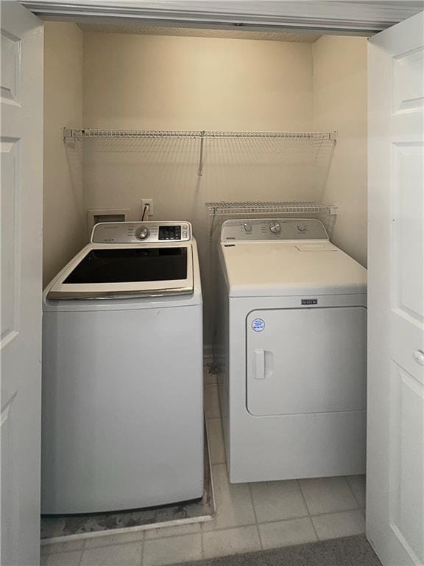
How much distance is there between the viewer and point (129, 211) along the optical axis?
8.71 ft

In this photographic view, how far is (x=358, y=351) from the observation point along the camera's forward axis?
1.60 metres

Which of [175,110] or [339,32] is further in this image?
[175,110]

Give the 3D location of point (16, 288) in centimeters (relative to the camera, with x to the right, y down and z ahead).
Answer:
(-56, 2, 106)

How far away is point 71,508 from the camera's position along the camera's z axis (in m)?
1.53

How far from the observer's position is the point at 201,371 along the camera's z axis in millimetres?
1527

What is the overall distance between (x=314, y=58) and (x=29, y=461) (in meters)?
2.92

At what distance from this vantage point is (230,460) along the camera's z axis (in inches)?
62.9

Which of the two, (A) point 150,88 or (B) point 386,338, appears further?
(A) point 150,88

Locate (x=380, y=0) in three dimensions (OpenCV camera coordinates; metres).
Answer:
(0.49, -0.82, 1.07)

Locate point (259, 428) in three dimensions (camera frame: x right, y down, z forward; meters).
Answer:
(0.20, 0.63, 1.58)

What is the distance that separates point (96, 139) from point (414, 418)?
8.10ft

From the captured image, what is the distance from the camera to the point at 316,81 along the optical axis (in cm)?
262

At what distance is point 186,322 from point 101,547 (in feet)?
3.08

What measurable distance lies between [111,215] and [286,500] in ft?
6.74

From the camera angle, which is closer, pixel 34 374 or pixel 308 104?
pixel 34 374

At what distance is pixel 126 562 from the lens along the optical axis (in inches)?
54.4

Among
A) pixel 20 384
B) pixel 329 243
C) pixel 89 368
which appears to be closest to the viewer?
pixel 20 384

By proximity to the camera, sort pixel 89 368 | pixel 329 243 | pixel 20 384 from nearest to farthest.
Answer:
pixel 20 384 < pixel 89 368 < pixel 329 243

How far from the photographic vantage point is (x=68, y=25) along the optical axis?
83.6 inches

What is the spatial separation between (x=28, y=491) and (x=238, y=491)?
0.95 m

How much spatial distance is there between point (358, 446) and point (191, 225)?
1.75 meters

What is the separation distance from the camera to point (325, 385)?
1.59 meters
